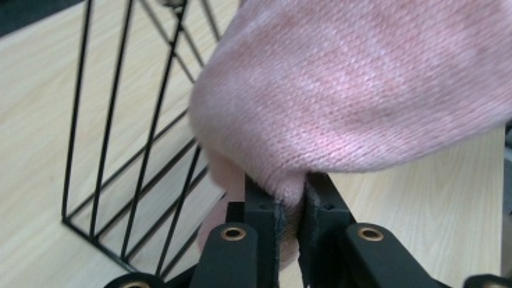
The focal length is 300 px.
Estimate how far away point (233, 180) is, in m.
0.119
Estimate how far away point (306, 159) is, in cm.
8.5
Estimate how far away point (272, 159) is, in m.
0.087
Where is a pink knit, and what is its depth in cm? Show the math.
Location: (379, 84)
Edge pixels: (191, 123), (501, 123)
Apparent size = 501 - 191 = 310 px
Real size ~ 10.5 cm
Distance from the camera = focal length * real size / apparent size = 300 * 10.5 / 310 = 10.2 cm
